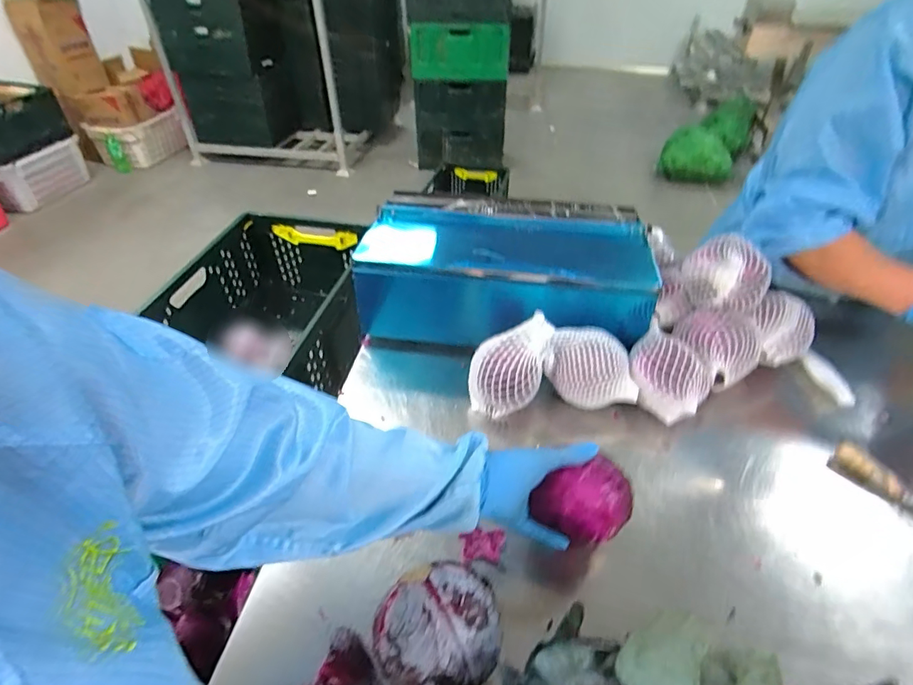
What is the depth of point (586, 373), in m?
0.706
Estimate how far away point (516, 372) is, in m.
0.694
